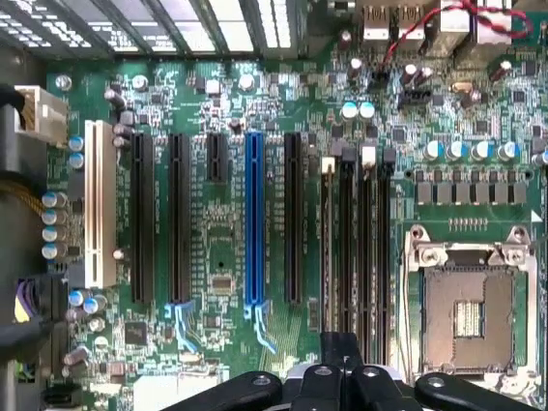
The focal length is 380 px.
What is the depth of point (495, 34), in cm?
17.9
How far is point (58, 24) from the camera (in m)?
0.173
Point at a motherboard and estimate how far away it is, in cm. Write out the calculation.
Position in the image: (258, 207)
Edges: (43, 248), (547, 213)
Size in the image = sqrt((547 - 43)^2 + (248 - 213)^2) = 505 px
Actual size: about 27.2 cm
Depth = focal length * actual size / size in the image = 380 * 27.2 / 505 = 20.5 cm
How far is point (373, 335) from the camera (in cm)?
20.7
